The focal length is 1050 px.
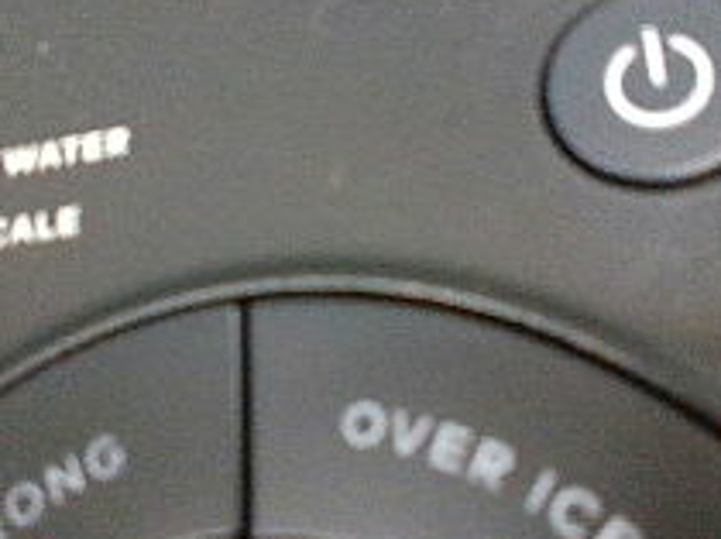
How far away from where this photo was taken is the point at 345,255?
0.058 metres

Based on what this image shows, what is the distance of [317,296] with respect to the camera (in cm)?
5.7

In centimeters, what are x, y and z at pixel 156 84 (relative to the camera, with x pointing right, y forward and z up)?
(-1.3, 6.5, 1.2)

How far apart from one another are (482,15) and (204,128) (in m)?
0.018

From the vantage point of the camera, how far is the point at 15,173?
0.066 metres

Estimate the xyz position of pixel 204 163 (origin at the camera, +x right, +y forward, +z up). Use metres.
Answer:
(-0.009, 0.063, 0.006)

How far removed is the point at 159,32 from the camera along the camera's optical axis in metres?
0.066

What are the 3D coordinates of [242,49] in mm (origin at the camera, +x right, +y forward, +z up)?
(-7, 64, 14)

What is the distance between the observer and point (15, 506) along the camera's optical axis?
5.7 centimetres

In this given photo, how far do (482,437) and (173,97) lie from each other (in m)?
0.029

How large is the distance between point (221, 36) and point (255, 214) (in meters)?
0.012

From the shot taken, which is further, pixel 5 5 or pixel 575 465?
pixel 5 5

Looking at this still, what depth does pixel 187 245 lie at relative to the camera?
0.201ft

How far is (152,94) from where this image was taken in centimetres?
6.5

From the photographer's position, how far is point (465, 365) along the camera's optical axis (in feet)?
0.175

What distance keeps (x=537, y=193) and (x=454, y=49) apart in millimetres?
10

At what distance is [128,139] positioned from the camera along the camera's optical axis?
0.065 metres

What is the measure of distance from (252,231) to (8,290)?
0.016 metres
